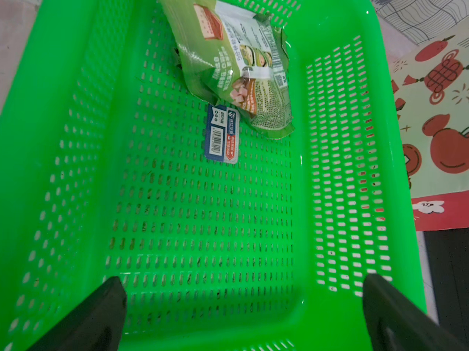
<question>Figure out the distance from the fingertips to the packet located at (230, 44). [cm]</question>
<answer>Approx. 16.2 cm.</answer>
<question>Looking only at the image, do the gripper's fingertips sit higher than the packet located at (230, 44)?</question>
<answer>No.</answer>
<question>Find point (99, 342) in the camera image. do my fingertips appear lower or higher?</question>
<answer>Higher.</answer>
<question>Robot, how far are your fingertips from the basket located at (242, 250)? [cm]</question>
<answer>Approx. 13.3 cm.</answer>
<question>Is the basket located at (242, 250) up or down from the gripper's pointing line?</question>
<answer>Down.</answer>
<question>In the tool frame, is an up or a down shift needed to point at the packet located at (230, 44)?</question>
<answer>Up.</answer>
